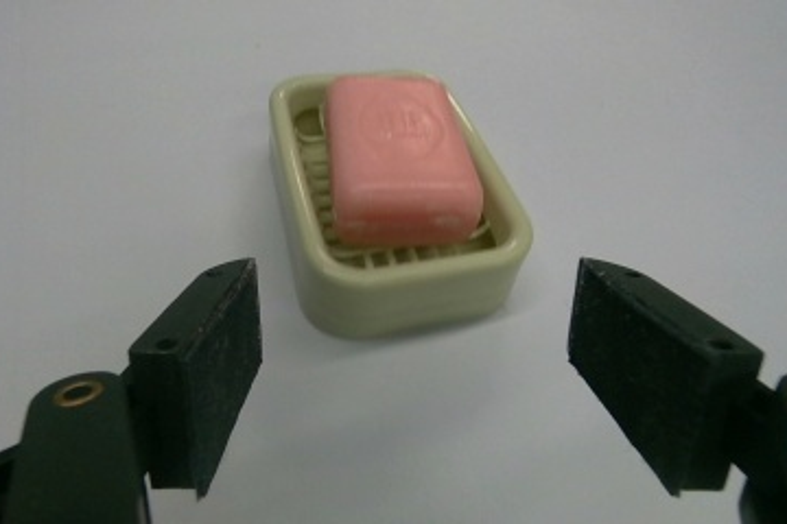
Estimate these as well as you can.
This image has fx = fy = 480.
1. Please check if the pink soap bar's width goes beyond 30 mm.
yes
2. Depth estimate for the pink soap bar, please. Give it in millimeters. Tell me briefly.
Roughly 170 mm from the viewpoint.
